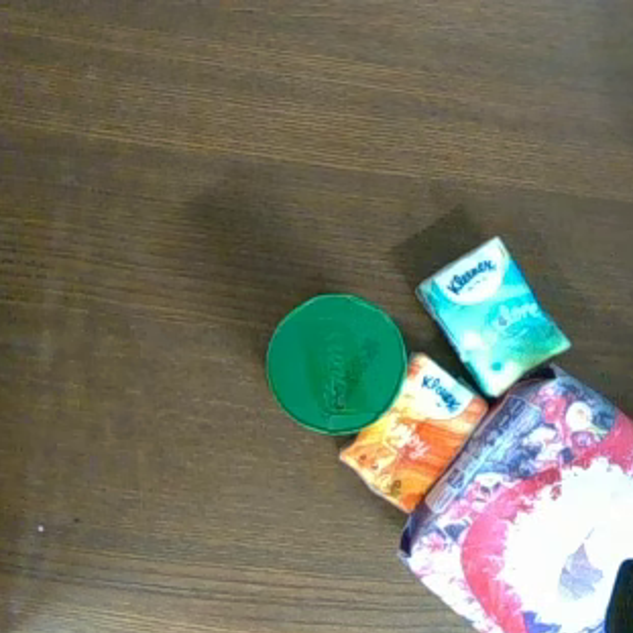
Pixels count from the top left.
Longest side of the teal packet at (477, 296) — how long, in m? 0.072 meters
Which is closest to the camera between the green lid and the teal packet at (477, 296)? the green lid
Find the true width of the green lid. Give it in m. 0.065 meters
